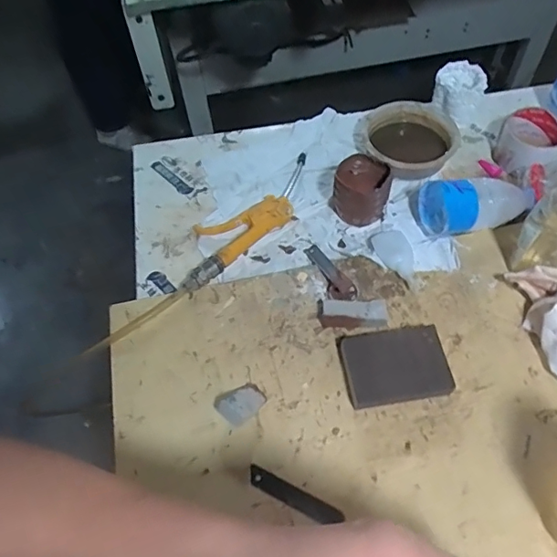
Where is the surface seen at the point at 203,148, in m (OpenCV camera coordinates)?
(-0.109, -0.188, 0.741)

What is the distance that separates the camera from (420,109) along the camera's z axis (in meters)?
0.717

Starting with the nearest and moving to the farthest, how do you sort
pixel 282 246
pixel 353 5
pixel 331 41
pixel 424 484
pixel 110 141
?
pixel 424 484 → pixel 282 246 → pixel 353 5 → pixel 331 41 → pixel 110 141

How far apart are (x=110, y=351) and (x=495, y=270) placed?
44.6cm

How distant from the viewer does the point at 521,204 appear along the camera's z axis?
631 millimetres

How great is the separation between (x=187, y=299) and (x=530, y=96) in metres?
0.609

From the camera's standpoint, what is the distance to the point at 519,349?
541 mm

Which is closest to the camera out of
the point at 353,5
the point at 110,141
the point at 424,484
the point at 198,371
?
the point at 424,484

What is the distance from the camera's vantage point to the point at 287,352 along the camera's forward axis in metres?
0.552

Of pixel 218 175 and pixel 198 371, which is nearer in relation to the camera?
pixel 198 371

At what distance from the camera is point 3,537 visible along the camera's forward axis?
0.291 m

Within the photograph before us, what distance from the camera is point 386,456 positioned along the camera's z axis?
490mm

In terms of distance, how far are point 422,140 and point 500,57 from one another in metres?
1.419

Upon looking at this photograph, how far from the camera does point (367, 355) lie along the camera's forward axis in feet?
1.735

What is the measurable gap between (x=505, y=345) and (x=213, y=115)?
4.528 ft

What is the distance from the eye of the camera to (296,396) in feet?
1.717

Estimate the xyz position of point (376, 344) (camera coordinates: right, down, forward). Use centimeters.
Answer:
(10.3, 6.9, 53.6)

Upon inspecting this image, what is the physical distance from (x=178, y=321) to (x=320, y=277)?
17.1 cm

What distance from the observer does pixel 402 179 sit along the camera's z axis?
684mm

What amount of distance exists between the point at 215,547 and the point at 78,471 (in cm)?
11.1

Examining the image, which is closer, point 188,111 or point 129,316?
point 129,316

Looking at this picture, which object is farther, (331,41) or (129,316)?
(331,41)

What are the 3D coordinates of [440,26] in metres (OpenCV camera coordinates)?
(0.485, -0.756, 1.532)
